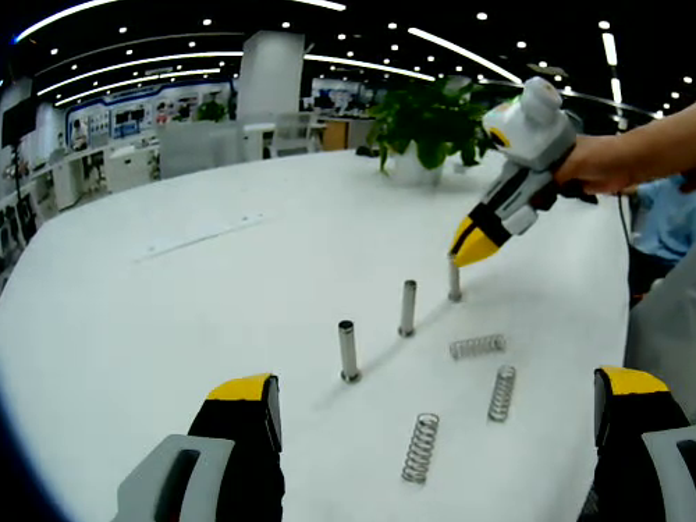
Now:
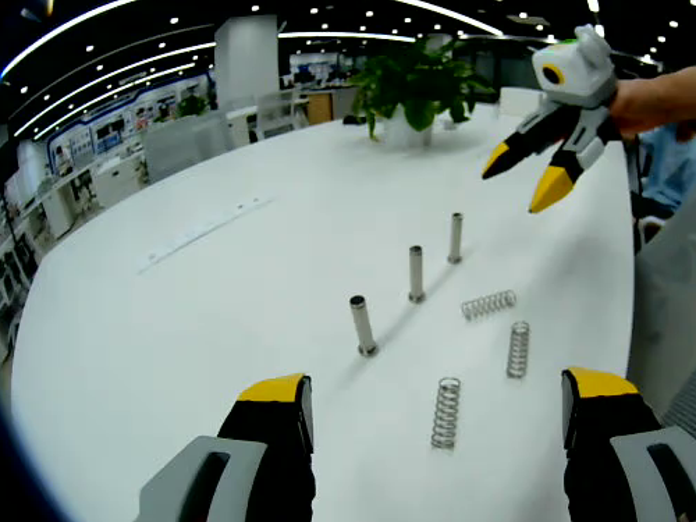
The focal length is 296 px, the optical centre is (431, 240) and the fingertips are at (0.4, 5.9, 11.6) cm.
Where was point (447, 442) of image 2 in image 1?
[419, 477]
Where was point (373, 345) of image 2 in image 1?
[356, 373]
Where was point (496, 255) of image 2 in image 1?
[491, 298]
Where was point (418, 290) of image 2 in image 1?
[408, 324]
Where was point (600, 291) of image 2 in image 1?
[591, 342]
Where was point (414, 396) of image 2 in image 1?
[390, 427]
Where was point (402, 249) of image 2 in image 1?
[398, 282]
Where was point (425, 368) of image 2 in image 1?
[405, 401]
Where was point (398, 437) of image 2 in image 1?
[371, 466]
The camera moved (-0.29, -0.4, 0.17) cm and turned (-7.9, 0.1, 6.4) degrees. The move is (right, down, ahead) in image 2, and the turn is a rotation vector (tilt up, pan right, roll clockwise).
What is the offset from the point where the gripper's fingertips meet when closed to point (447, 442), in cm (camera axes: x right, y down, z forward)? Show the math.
Match in image 1: (419, 477)
Lens distortion: too large to triangulate
Depth by eye ≈ 16.5 cm
Right of the camera ≈ 1.1 cm
Down from the camera ≈ 13.6 cm
Offset = (right, down, depth) − fingertips = (1.1, 13.6, 16.5) − (0.4, 5.9, 11.6) = (0.7, 7.7, 4.9) cm
Between the fingers? no
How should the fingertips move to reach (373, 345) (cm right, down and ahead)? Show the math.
Match in image 1: (356, 373)
Lens distortion: too large to triangulate
Depth by eye ≈ 22.9 cm
Right of the camera ≈ -4.8 cm
Down from the camera ≈ 8.6 cm
Offset = (right, down, depth) − fingertips = (-4.8, 8.6, 22.9) − (0.4, 5.9, 11.6) = (-5.2, 2.7, 11.3) cm
Between the fingers? no
